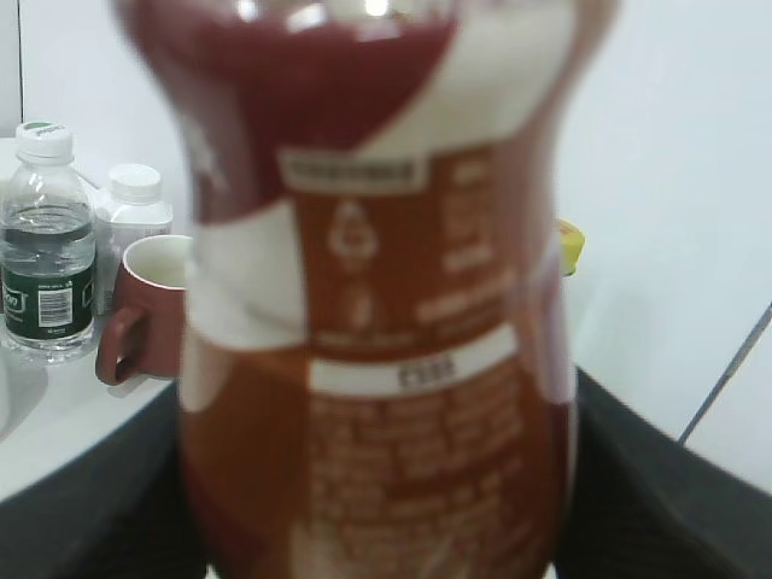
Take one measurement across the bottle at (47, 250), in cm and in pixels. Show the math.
Physical span ≈ 20.0 cm
Edge pixels: (47, 123), (47, 358)
Apparent span = 358 - 123 = 235 px
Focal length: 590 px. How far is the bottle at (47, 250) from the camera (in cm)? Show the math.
Depth = focal length * physical span / apparent span = 590 * 20.0 / 235 = 50.2 cm
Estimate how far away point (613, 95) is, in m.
0.47
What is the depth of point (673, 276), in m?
0.50
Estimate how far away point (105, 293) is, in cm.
56.8
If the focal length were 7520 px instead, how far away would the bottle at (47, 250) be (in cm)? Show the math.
Depth = focal length * physical span / apparent span = 7520 * 20.0 / 235 = 640.0 cm
